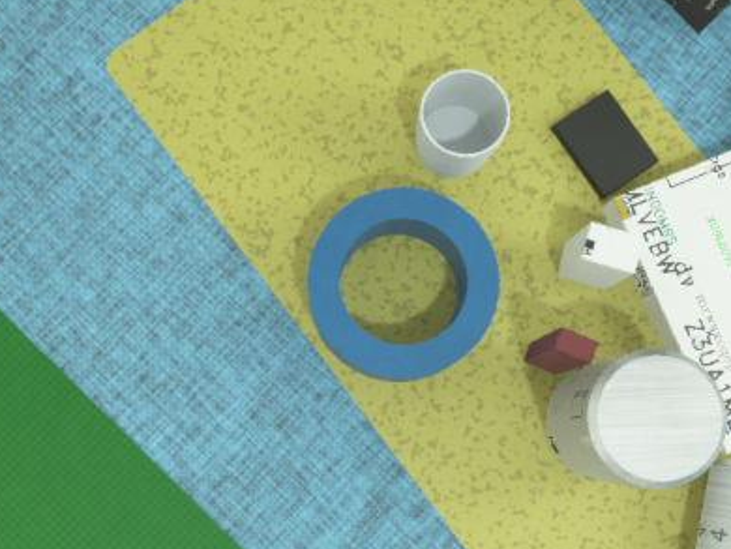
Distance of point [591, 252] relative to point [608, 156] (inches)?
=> 4
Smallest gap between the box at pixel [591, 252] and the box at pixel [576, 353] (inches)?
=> 2
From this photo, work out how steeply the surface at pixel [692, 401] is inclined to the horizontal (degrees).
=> 0
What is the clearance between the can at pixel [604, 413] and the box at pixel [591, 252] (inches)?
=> 2
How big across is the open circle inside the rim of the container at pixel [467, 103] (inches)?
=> 2
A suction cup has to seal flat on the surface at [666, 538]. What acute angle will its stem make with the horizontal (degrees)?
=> 90
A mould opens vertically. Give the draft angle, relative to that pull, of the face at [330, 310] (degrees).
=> 90
